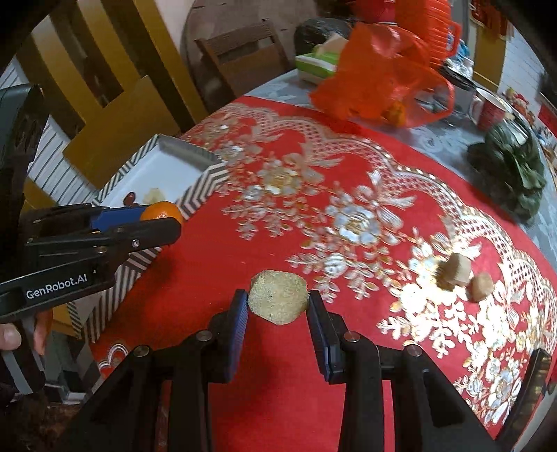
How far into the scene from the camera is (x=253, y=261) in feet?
0.715

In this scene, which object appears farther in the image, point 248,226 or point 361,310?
point 248,226

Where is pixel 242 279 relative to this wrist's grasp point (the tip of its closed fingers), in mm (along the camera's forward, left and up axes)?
(82, 33, -3)

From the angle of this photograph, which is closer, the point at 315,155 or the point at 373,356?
the point at 373,356

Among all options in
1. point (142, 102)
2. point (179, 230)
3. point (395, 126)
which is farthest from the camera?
point (142, 102)

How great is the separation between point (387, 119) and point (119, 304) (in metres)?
0.480

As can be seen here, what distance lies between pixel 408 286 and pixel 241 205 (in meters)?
0.207

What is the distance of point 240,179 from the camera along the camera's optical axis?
27.7cm

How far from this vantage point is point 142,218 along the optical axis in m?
0.137

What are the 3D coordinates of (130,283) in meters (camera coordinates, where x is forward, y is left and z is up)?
(0.225, 0.186, -0.057)

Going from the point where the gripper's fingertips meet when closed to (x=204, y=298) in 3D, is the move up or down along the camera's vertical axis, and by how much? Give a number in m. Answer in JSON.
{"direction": "down", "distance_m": 0.025}

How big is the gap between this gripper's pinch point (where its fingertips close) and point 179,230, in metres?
0.081

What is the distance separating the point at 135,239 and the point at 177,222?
36 mm

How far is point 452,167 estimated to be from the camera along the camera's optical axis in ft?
0.744

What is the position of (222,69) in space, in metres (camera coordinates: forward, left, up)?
(0.589, 0.194, 0.636)

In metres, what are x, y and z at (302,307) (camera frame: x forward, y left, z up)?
(0.112, -0.015, -0.037)

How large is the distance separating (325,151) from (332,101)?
0.108 m

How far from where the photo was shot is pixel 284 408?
0.145 m

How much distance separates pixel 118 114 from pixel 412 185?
0.817 m

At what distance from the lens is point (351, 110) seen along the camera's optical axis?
0.928ft

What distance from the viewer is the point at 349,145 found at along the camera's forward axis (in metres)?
0.269

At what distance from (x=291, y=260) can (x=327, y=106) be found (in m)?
0.270

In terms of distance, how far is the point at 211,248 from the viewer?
0.235 m

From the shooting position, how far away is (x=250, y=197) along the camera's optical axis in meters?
0.258

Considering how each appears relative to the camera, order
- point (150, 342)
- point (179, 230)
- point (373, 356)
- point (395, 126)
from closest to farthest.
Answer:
point (373, 356) → point (179, 230) → point (150, 342) → point (395, 126)

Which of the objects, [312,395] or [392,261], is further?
[392,261]

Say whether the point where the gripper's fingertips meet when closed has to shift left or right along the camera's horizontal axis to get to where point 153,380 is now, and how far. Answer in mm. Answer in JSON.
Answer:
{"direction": "left", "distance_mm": 45}
